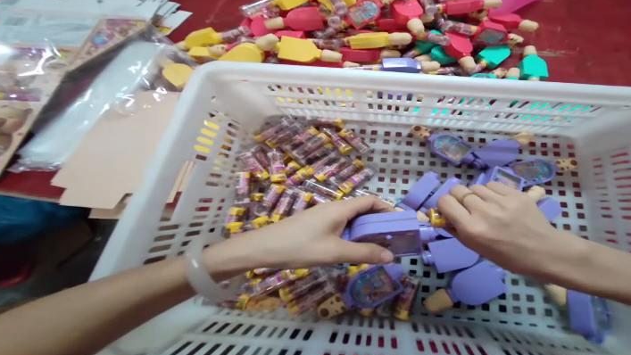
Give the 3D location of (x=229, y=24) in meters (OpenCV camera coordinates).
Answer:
(-0.200, -0.466, 0.633)

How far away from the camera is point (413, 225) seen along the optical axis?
0.839ft

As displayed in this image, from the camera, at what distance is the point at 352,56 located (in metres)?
0.482

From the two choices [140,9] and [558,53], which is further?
[140,9]

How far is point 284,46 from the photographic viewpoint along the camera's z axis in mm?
476

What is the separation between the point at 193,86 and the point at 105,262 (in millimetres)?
246

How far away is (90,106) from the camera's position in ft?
1.969

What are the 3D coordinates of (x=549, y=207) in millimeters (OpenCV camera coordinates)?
(359, 67, 387)

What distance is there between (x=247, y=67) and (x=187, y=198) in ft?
0.744

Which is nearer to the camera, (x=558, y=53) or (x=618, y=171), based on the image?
(x=618, y=171)

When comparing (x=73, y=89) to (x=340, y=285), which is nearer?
(x=340, y=285)

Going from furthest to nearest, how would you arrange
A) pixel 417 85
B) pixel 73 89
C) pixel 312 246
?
pixel 73 89, pixel 417 85, pixel 312 246

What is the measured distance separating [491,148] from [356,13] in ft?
1.343

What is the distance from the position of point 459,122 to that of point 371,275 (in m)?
0.327

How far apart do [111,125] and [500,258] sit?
25.69 inches

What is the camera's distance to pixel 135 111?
1.896 ft

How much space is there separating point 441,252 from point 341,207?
0.240 metres

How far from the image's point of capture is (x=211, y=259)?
25.8 centimetres

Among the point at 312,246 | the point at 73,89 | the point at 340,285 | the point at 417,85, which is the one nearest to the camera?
the point at 312,246

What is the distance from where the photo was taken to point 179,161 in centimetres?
37.3

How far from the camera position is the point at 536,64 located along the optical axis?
0.450 m

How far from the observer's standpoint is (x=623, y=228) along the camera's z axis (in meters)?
0.327

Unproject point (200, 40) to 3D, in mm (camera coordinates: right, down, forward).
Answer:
(-227, -364, 568)
